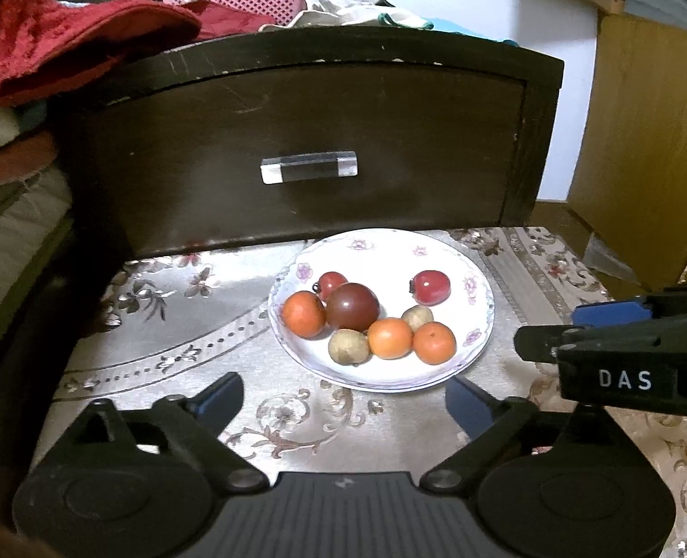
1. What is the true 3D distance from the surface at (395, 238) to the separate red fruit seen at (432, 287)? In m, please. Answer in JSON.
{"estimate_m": 0.076}
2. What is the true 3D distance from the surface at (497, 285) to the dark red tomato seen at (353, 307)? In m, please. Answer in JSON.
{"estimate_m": 0.160}
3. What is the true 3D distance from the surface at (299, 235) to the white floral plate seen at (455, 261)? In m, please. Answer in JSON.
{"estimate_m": 0.169}
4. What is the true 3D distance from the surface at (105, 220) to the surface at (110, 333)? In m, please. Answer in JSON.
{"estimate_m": 0.138}
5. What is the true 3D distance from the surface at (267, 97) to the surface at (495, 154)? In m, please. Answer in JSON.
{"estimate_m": 0.240}
